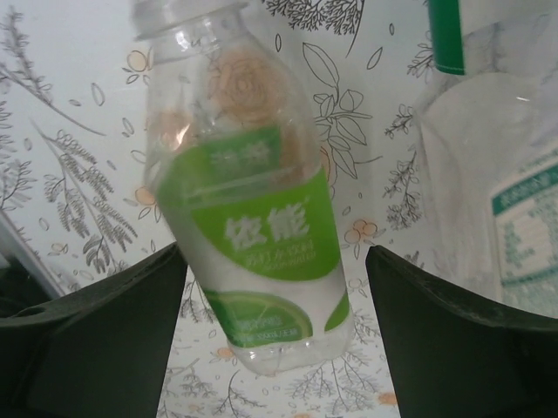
Input: Does the white-label bottle seen at (x=514, y=200) need moving right or left to be centred horizontally in the frame?
Output: Left
Input: Keeping the white-label bottle seen at (x=514, y=200) where it is, which way must the green-label bottle seen at (x=253, y=235) be moved to reach it, right or left?
Output: Right
